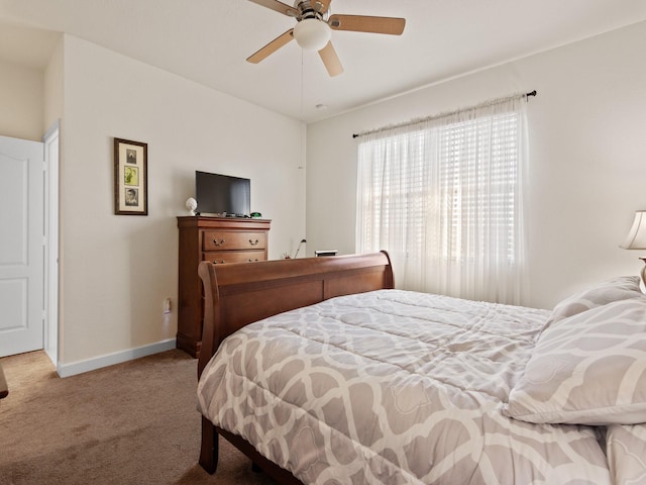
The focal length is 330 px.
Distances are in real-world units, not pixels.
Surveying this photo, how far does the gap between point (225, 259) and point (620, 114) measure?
352cm

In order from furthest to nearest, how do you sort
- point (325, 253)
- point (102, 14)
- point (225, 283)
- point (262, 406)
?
point (325, 253), point (102, 14), point (225, 283), point (262, 406)

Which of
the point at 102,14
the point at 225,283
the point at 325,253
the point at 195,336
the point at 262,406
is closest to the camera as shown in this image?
the point at 262,406

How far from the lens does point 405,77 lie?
3.28m

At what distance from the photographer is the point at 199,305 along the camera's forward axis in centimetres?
304

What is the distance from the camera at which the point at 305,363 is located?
1.20 m

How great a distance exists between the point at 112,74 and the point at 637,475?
12.6 ft

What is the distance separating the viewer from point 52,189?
124 inches

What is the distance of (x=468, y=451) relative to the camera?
0.80 m

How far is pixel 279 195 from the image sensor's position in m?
4.39

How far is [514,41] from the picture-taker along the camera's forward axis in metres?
2.68

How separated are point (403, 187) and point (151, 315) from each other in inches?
114

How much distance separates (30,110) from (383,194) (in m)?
3.69

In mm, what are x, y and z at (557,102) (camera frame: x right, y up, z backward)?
(1975, 1176, -2750)

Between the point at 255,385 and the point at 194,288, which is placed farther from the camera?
the point at 194,288

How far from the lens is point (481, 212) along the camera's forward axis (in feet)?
10.1

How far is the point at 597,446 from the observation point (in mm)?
755

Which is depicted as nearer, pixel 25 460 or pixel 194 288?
pixel 25 460

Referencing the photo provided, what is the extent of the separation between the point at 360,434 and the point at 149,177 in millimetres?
3037

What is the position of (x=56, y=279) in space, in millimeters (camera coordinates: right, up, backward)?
(-2452, -338, -3002)

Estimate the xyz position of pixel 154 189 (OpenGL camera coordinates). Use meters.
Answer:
(-1.63, 0.51, -3.17)

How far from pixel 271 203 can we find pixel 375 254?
6.23ft

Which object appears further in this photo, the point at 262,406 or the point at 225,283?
the point at 225,283
